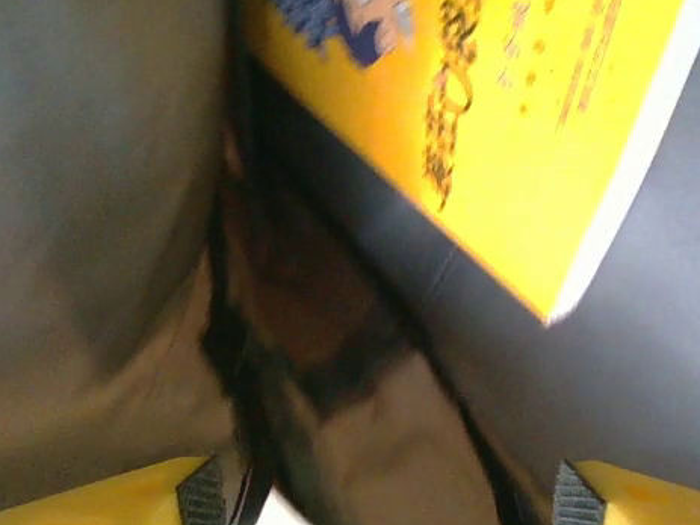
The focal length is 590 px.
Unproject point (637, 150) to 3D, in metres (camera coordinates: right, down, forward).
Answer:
(0.068, -0.026, 0.136)

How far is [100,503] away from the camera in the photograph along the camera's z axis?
0.076 m

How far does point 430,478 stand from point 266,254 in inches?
5.32

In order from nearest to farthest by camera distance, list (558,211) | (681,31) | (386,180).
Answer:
(681,31), (558,211), (386,180)

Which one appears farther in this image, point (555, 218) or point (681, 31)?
point (555, 218)

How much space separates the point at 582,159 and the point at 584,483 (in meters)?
0.090

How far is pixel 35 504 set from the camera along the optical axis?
0.249 feet

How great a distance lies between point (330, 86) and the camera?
0.741 ft

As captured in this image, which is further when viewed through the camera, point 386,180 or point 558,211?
point 386,180

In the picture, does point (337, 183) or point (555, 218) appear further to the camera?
point (337, 183)

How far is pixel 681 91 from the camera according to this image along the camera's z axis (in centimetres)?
12.7

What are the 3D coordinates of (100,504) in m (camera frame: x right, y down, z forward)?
(-0.031, 0.031, 0.075)

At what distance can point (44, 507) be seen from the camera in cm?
7.5

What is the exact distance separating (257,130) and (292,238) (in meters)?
0.059

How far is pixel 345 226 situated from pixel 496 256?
99mm

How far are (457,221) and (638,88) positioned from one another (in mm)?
76

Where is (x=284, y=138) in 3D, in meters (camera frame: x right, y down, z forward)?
(-0.031, -0.060, 0.289)

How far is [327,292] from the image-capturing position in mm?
280

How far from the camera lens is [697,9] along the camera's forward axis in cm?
11.3

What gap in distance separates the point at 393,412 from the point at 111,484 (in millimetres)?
173

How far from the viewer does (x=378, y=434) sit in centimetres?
24.1

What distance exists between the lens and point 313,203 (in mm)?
286

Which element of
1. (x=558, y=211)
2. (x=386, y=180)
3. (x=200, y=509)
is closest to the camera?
(x=200, y=509)
